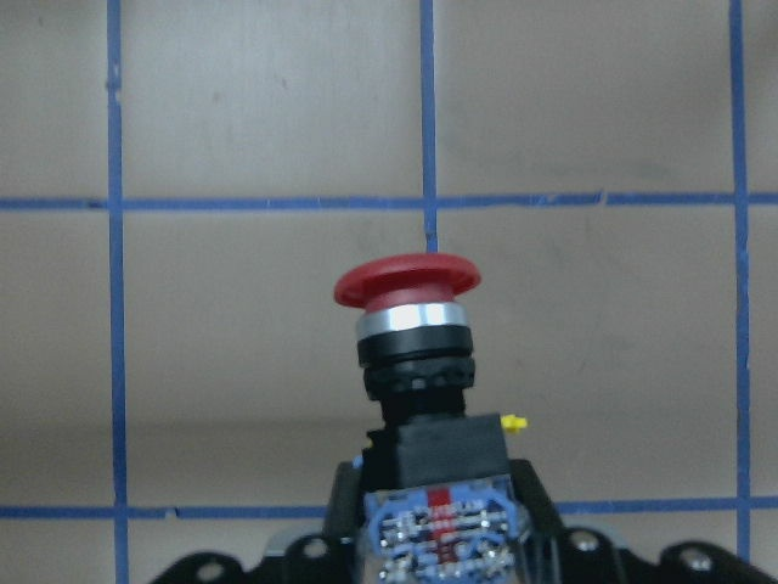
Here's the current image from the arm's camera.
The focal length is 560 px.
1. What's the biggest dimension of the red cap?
about 41 mm
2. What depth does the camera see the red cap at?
about 155 mm
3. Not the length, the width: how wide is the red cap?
about 14 mm
